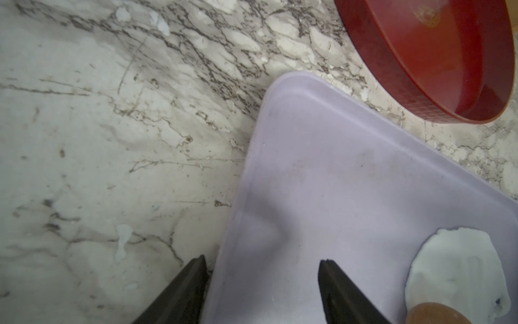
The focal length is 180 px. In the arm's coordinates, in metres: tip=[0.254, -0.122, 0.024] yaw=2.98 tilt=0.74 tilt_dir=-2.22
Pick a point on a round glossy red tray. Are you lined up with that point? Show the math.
Round glossy red tray: at (434, 56)
Spot straight below the gripper: (253, 260)
Error right in the image ≈ 0.215 m
Error up in the image ≈ 0.184 m
Image right, in the arm's axes = (cos(yaw), sin(yaw)) = (cos(2.98), sin(2.98)) = (-0.987, 0.161)
Image up, in the arm's axes = (-sin(yaw), cos(yaw)) = (-0.161, -0.987)
Move = error right · image right + error up · image up = 0.215 · (-0.987, 0.161) + 0.184 · (-0.161, -0.987) = (-0.242, -0.147) m
New position = tip + move = (0.254, -0.122) + (-0.242, -0.147) = (0.012, -0.269) m
Length of the move = √((-0.242)² + (-0.147)²) = 0.283 m
Lined up (within 0.02 m)? 0.283 ≥ 0.02, so no
